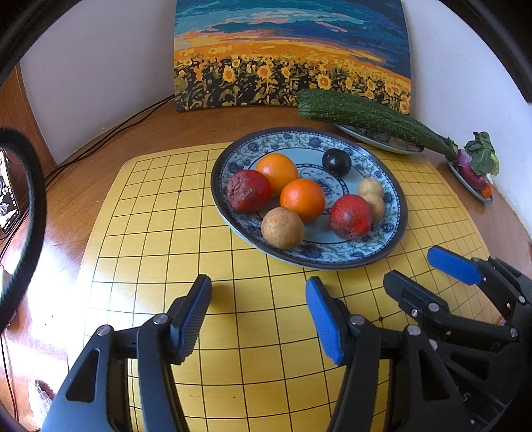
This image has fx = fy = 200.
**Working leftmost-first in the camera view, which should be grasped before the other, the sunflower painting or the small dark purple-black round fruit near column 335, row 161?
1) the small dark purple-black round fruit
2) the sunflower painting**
2)

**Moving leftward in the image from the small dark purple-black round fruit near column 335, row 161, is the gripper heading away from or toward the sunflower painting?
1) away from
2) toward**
2)

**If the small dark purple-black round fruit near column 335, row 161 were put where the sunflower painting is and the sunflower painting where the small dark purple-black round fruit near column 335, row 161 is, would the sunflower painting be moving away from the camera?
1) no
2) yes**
1)

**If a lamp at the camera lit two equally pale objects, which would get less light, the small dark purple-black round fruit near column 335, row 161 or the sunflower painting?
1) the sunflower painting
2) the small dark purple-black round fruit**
1)

